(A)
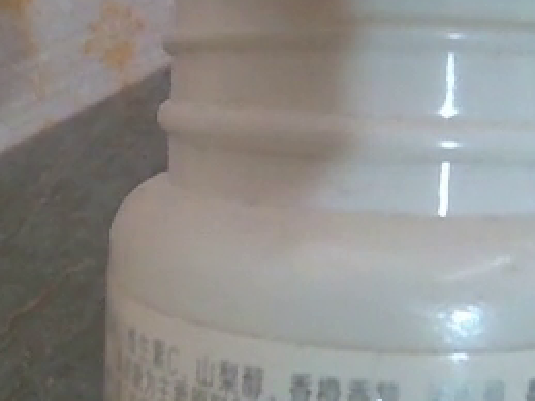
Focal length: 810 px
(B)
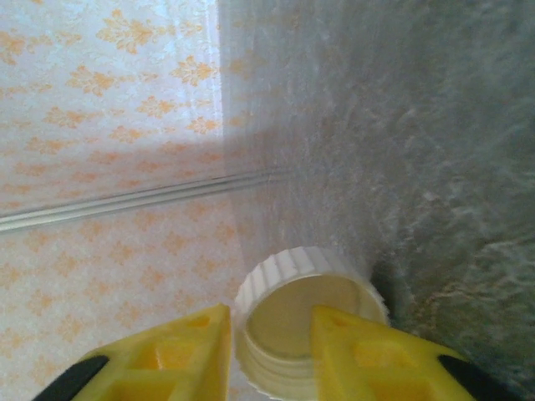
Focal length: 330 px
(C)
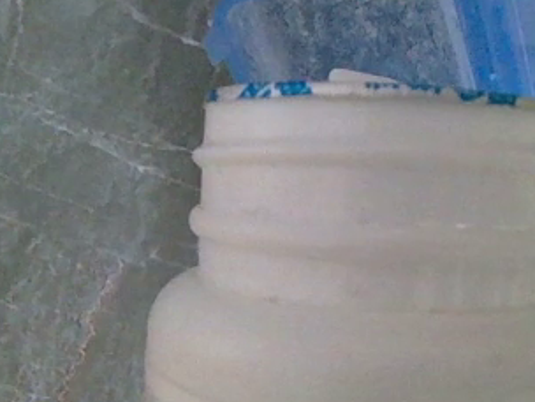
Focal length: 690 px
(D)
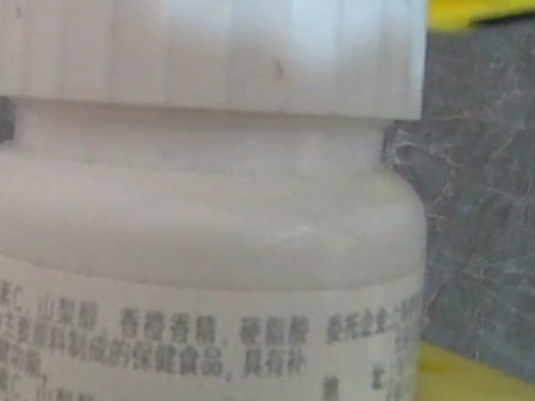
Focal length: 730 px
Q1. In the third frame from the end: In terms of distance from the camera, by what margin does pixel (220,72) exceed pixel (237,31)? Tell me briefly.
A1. About 18.8 cm further away.

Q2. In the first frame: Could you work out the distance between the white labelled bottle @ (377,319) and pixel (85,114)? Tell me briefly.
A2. Best guess: 52.5 cm.

